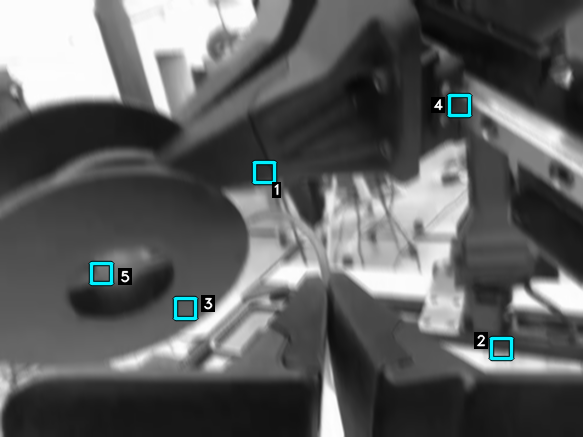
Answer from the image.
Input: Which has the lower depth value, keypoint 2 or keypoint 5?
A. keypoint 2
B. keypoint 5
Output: B
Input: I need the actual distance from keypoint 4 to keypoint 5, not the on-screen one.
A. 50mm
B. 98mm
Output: B
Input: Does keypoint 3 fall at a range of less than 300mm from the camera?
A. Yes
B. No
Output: A
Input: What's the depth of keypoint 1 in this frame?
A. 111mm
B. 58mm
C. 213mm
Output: A
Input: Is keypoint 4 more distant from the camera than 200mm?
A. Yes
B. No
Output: B
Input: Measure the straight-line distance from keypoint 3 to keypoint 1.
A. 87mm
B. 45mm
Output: B
